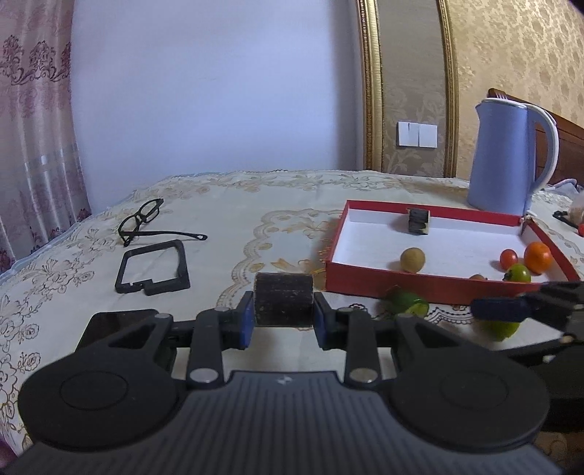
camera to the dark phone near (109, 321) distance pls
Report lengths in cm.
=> That's 21.2 cm.
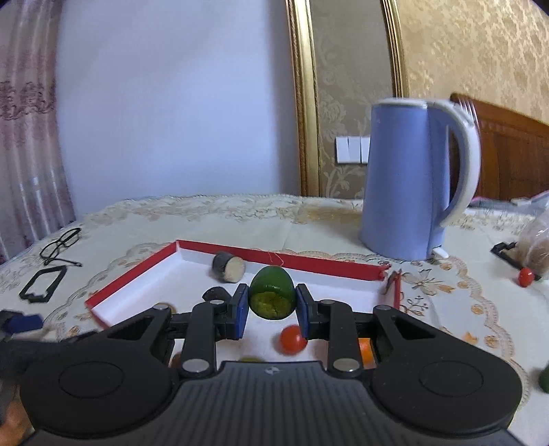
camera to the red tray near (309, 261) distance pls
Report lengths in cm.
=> That's 31.0 cm.
